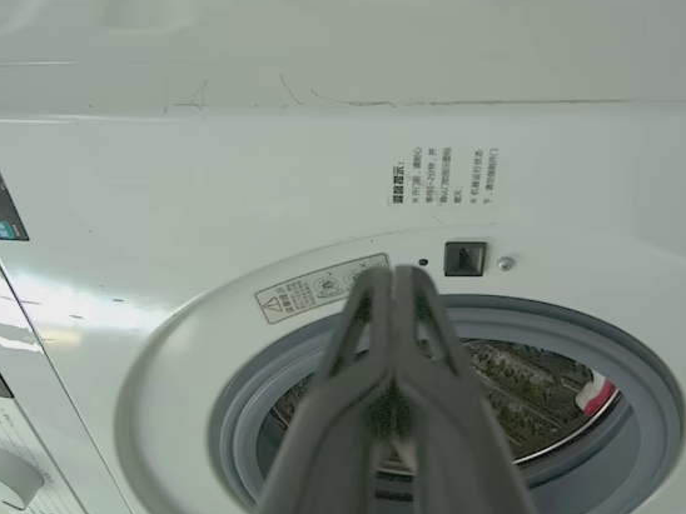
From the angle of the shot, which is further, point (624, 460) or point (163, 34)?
point (624, 460)

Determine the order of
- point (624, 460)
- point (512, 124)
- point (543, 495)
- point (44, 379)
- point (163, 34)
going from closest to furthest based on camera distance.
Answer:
point (512, 124) < point (163, 34) < point (44, 379) < point (624, 460) < point (543, 495)

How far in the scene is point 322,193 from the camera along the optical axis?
279mm

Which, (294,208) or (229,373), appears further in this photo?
(229,373)

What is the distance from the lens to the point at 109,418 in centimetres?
40.1

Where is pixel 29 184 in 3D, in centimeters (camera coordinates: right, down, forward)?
(-14.2, -3.3, 28.7)

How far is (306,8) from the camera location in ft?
1.176

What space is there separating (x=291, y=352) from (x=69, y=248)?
13.8 cm

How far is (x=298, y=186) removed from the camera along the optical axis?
27.8 centimetres

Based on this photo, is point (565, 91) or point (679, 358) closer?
point (565, 91)

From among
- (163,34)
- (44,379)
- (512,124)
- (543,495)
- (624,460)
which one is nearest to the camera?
(512,124)

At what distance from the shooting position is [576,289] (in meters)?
0.335

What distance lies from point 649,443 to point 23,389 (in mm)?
418

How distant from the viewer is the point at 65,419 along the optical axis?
407 mm

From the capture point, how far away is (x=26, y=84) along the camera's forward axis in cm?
28.9

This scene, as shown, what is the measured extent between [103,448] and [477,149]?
0.325m

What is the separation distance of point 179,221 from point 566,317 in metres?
0.220

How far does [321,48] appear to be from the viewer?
30.4 cm

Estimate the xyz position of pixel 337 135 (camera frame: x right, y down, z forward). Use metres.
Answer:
(-0.002, -0.052, 0.261)

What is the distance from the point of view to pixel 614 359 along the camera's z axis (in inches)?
14.33

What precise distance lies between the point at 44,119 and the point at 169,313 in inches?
4.58

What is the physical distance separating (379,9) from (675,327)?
25.4cm

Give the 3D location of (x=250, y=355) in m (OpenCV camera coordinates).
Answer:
(-0.056, 0.060, 0.381)
